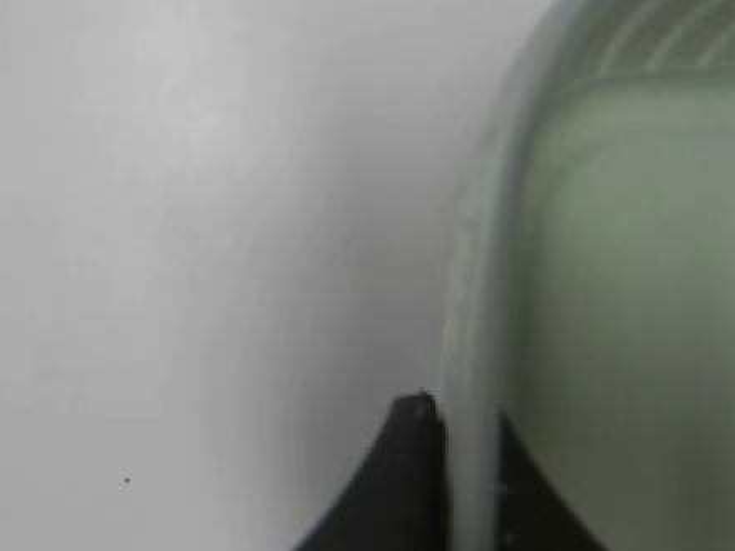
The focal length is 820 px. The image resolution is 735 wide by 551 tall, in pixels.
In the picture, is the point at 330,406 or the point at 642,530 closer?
the point at 642,530

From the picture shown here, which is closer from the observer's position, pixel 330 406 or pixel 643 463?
pixel 643 463

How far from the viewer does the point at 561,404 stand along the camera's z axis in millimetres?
203

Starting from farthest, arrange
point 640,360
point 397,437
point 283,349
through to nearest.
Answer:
point 283,349 > point 640,360 > point 397,437

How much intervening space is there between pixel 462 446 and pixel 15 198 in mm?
183

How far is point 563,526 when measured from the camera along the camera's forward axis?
0.274 feet

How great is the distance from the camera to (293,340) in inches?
10.15

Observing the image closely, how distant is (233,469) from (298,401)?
0.094 ft

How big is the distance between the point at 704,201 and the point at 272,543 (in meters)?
0.166

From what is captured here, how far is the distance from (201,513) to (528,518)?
0.195 m

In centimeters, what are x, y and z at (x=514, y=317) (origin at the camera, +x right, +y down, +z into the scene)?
(3.6, 1.0, 20.2)

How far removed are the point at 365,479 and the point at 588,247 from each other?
4.95 inches

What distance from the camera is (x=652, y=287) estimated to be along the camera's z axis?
204mm

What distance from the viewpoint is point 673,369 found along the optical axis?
0.204 meters

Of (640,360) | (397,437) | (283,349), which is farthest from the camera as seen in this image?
(283,349)

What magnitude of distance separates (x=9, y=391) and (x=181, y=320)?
0.051 metres

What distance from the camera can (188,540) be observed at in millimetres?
263

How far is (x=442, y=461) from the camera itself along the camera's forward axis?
106 mm

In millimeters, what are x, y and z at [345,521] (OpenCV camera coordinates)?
(-2, 25, 86)

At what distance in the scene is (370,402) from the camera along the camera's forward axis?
10.38 inches

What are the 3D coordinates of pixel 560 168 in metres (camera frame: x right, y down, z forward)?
(0.048, -0.027, 0.203)

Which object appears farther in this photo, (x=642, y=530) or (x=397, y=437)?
(x=642, y=530)

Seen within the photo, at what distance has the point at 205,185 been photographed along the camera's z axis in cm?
25.0
